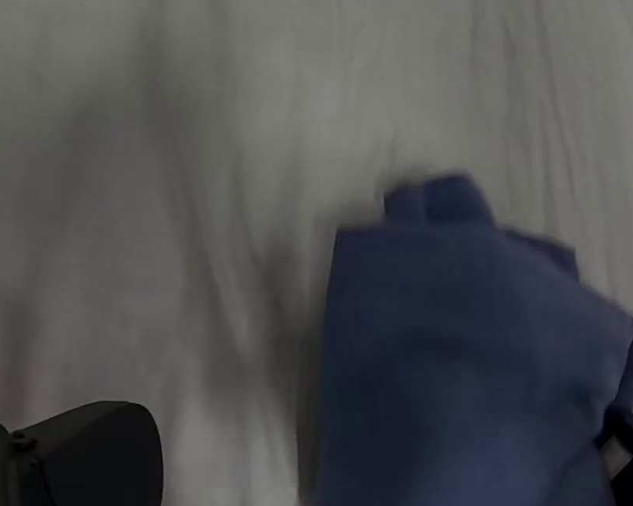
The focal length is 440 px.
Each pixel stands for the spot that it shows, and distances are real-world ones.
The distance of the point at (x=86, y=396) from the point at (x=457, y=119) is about 20 cm.
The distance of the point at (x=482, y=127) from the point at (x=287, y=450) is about 18 cm.
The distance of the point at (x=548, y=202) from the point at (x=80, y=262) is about 24 cm.
